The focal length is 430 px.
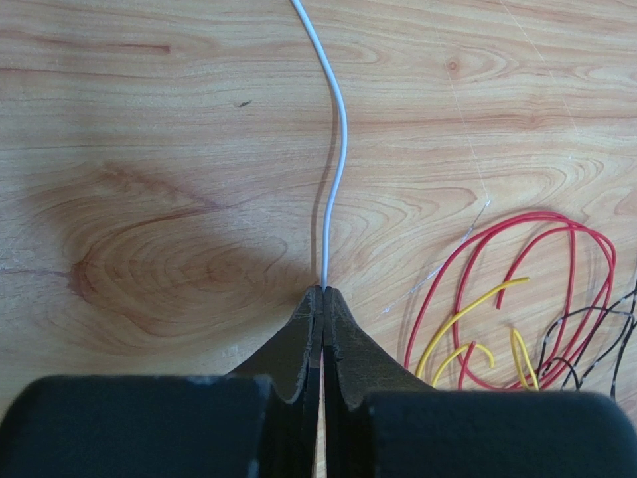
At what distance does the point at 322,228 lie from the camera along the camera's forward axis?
0.149m

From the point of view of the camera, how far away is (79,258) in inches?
4.52

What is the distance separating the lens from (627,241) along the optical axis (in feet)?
0.828

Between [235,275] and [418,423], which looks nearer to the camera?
[418,423]

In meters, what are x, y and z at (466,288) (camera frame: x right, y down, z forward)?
(0.066, 0.022, 0.192)

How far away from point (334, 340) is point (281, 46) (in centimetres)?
8.7

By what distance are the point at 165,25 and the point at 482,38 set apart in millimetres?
116

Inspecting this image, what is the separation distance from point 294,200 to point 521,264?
0.128m

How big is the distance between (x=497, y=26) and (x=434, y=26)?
0.108 ft

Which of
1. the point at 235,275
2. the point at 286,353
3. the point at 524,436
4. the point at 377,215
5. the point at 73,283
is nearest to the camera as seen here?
the point at 524,436

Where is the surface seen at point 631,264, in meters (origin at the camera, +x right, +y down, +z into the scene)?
(0.194, 0.016, 0.261)

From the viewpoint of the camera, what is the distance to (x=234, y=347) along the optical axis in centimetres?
14.3

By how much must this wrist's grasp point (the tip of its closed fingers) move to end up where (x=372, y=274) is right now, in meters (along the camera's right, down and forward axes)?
(0.019, -0.007, 0.015)

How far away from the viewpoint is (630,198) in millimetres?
242

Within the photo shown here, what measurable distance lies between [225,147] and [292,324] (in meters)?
0.056

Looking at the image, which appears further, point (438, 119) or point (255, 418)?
point (438, 119)

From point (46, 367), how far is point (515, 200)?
188 mm

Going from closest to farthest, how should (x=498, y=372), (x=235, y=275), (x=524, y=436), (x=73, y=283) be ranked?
(x=524, y=436), (x=73, y=283), (x=235, y=275), (x=498, y=372)

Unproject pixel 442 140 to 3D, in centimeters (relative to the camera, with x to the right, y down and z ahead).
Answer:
(4.8, -3.8, 16.5)

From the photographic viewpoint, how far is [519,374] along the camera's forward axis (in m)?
0.227

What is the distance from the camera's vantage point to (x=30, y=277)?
110mm

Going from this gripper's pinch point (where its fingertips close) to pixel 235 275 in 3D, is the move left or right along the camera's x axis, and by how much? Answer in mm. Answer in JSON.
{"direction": "left", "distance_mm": 28}

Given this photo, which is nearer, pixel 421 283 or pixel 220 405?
pixel 220 405

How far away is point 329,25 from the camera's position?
13.3 centimetres

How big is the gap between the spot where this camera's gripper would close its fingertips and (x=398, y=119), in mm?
69

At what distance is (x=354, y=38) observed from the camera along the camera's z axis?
138 mm

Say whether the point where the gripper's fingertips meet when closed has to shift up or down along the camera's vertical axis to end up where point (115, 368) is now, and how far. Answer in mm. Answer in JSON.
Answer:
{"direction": "down", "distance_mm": 18}
